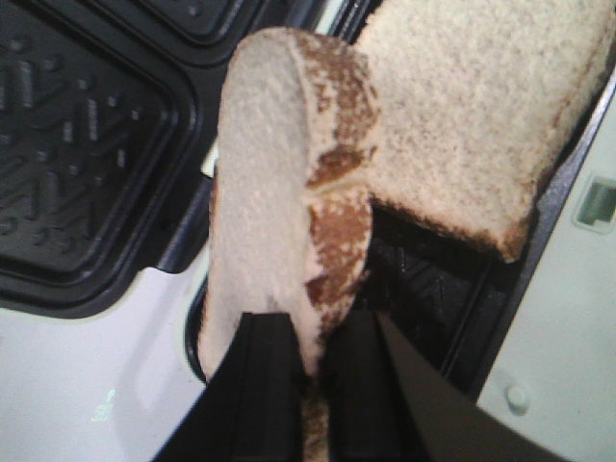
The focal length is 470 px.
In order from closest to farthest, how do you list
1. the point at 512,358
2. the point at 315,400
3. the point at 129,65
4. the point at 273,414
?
1. the point at 273,414
2. the point at 315,400
3. the point at 512,358
4. the point at 129,65

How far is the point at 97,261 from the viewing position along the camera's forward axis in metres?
0.22

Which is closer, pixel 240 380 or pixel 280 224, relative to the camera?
pixel 240 380

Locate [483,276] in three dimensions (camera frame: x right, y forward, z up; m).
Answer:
(0.065, 0.174, -0.021)

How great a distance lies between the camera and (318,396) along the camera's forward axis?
10.4 centimetres

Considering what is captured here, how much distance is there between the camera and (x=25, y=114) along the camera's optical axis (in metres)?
0.19

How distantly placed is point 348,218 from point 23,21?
0.16 meters

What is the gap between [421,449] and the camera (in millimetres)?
71

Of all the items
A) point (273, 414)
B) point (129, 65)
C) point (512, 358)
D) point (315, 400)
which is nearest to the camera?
point (273, 414)

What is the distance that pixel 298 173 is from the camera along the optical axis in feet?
0.32

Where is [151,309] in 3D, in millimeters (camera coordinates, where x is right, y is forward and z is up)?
(-110, 340, -64)

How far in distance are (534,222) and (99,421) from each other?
308mm

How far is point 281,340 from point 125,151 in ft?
0.51

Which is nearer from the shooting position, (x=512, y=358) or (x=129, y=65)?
(x=512, y=358)

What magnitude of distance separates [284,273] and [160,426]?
24.3 cm

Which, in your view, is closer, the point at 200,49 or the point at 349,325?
the point at 349,325

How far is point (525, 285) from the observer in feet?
0.54

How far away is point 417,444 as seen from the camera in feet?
0.24

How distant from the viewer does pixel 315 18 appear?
0.836 ft

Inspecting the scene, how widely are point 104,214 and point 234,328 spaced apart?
106 millimetres

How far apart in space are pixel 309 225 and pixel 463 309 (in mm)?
101

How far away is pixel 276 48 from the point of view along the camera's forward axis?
10.6 cm

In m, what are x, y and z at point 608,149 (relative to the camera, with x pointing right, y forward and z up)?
(0.105, 0.165, 0.024)
